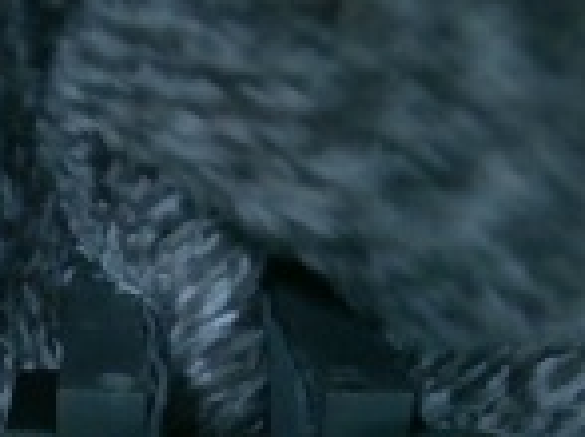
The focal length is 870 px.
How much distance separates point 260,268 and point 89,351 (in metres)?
0.024

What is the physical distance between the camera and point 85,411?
0.075 m

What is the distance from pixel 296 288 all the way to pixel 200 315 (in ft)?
0.036

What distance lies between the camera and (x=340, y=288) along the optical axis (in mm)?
97

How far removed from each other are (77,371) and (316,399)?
0.022 meters

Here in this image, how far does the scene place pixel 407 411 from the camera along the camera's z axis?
0.263 ft

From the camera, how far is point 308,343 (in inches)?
3.36

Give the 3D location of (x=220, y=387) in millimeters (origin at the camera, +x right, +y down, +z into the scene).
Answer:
(-8, 18, 90)

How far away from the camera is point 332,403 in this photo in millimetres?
78

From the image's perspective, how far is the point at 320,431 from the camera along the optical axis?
0.257 feet

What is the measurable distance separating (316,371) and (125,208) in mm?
31

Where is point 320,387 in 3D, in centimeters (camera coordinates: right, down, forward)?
(0.2, 1.5, 7.9)

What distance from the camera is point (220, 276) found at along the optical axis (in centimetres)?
9.4

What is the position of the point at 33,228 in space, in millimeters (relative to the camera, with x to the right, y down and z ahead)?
(-30, 1, 97)

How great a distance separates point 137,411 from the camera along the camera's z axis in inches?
2.96

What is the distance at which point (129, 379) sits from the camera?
77mm
